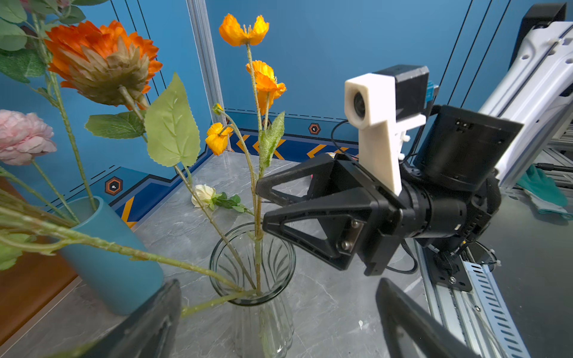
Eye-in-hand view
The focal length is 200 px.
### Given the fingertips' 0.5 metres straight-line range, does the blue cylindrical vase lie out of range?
No.

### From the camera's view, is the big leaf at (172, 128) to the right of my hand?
No.

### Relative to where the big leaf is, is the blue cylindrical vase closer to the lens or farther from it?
farther

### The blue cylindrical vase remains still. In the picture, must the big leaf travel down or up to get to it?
down

